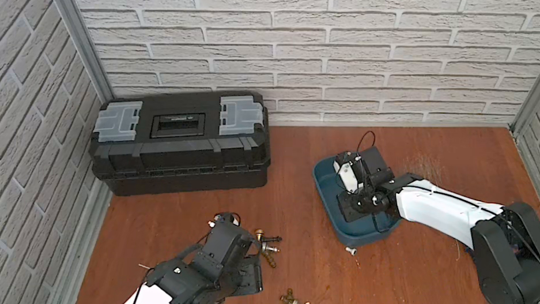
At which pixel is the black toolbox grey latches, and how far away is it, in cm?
(198, 139), 95.5 cm
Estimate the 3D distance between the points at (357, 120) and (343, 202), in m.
0.433
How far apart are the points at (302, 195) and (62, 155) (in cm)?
57.9
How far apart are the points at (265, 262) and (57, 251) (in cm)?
48.2
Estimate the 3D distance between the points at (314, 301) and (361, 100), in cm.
59.3
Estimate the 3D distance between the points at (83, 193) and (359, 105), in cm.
78.3
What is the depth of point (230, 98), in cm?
104.0
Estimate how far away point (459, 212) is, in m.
0.599
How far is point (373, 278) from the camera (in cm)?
93.2
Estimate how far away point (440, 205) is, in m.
0.633
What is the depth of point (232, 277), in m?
0.682
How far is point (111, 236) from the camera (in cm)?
100.4
